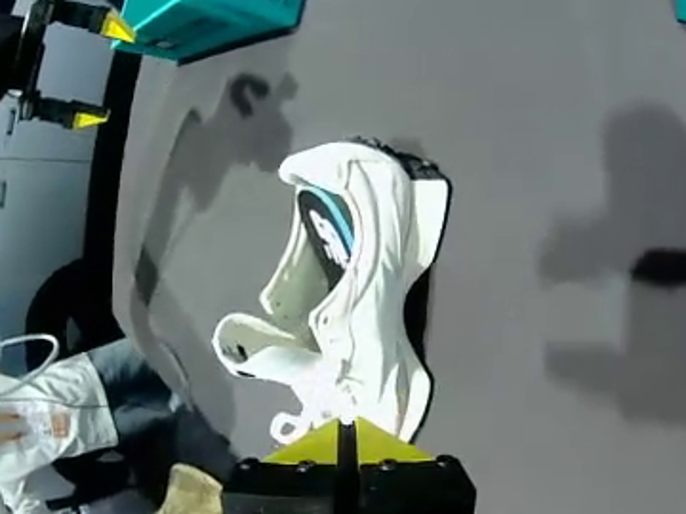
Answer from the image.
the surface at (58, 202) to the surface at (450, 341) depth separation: 69.7 inches
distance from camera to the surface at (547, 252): 10.5 inches
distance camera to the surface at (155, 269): 28.6 inches
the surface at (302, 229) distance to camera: 12.5 inches
